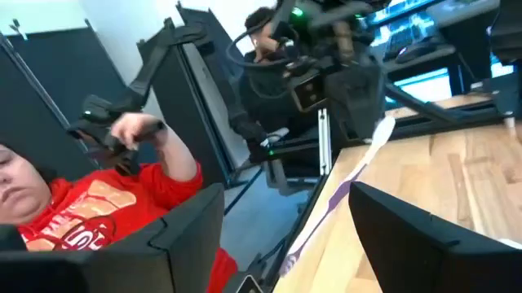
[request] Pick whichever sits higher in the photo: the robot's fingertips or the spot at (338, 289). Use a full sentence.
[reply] The robot's fingertips are higher in the photo.
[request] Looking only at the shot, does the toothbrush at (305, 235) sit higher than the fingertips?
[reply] No.
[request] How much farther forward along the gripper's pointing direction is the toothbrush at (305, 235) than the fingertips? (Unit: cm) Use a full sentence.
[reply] The remaining forward travel before the fingers are even with the toothbrush at (305, 235) is 24.3 centimeters.
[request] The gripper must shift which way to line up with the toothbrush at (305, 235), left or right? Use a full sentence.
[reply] Horizontally, the toothbrush at (305, 235) is offset from the gripper to the right.
